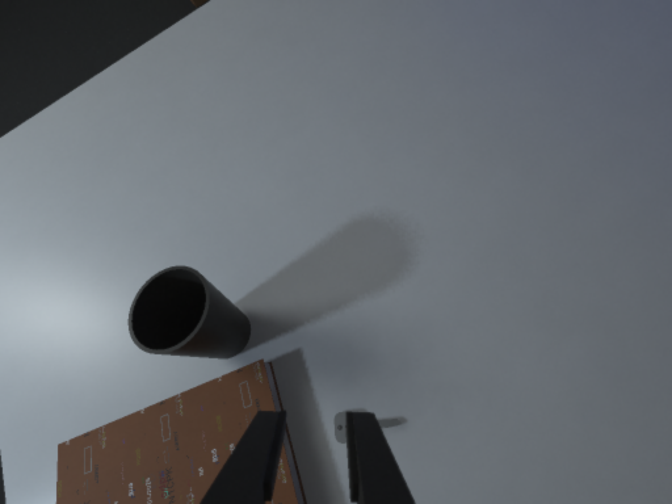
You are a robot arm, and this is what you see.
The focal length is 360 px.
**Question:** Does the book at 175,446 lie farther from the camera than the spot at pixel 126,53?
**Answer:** No.

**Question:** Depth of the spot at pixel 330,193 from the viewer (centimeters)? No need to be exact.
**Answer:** 40 cm.

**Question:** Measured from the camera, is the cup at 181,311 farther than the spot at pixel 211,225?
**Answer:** No.

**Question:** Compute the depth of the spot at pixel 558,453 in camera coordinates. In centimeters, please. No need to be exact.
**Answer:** 26 cm.

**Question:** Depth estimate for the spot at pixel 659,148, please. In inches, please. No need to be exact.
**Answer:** 13 in.

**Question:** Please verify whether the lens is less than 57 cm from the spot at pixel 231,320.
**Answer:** Yes.

